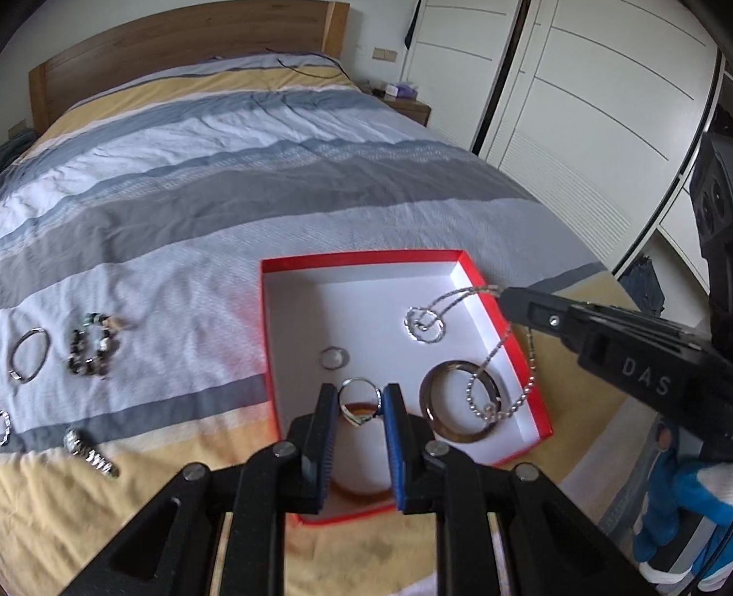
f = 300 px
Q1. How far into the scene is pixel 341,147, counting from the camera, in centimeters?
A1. 50

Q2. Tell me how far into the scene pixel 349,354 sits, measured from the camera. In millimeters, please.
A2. 242

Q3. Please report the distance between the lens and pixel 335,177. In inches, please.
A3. 16

